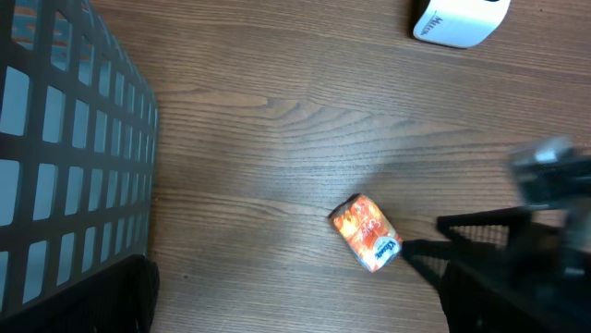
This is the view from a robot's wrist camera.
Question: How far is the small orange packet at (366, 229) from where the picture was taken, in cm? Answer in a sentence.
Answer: The range from the camera to the small orange packet at (366, 229) is 33.6 cm.

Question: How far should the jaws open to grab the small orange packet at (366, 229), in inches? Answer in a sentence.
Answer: The estimated width of the small orange packet at (366, 229) is 2.0 in.

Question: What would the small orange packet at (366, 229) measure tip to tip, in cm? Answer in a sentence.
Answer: End to end, the small orange packet at (366, 229) spans about 8.4 cm.

